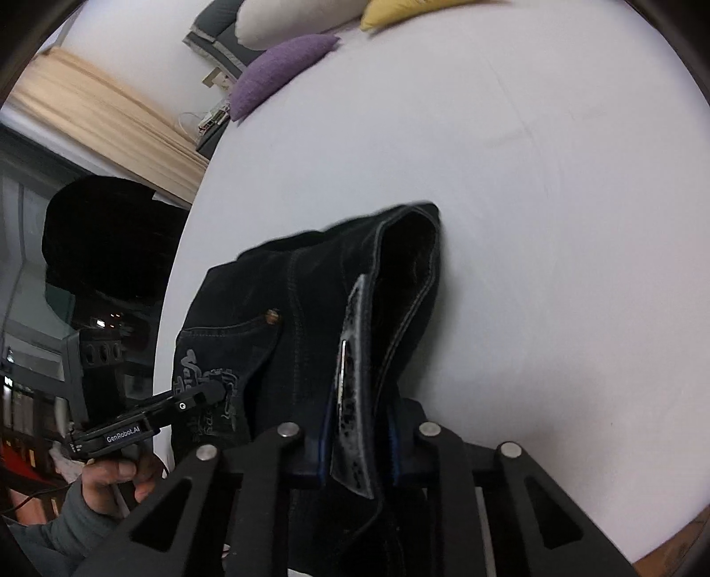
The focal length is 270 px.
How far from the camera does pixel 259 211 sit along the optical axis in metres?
0.389

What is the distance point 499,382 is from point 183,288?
0.539 meters

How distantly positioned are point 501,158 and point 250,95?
888 mm

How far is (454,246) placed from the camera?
0.192 m

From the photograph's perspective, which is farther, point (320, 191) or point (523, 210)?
point (320, 191)

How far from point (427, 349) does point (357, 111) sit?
1.267 feet

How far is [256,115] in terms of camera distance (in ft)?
2.182

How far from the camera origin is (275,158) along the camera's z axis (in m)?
0.435

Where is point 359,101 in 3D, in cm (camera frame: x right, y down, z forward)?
(0.3, -34.1, 36.8)

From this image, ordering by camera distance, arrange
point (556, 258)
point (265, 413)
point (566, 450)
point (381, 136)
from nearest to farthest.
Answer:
point (566, 450), point (556, 258), point (265, 413), point (381, 136)

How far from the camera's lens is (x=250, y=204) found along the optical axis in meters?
0.415

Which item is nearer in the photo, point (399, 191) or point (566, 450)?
point (566, 450)

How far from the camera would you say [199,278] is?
432 mm

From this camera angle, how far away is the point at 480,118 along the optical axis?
227 millimetres

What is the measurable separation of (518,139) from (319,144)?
0.951 ft

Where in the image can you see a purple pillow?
[279, 71]

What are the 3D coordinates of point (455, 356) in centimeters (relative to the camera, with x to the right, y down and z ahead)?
(6.0, 3.0, 16.2)

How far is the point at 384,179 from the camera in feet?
0.871
